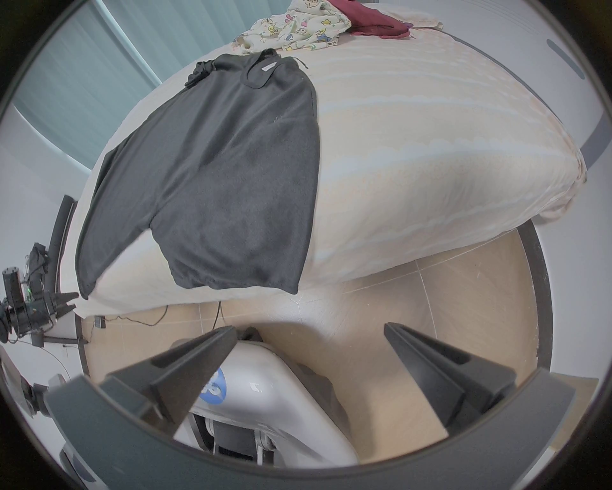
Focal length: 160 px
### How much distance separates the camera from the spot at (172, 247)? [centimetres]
13 cm

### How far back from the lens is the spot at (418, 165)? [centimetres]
11 cm

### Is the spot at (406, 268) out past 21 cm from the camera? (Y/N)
Y

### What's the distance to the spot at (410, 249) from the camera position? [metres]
0.17 m

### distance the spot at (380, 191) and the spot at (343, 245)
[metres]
0.06 m

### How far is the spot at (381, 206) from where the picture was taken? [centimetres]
12 cm

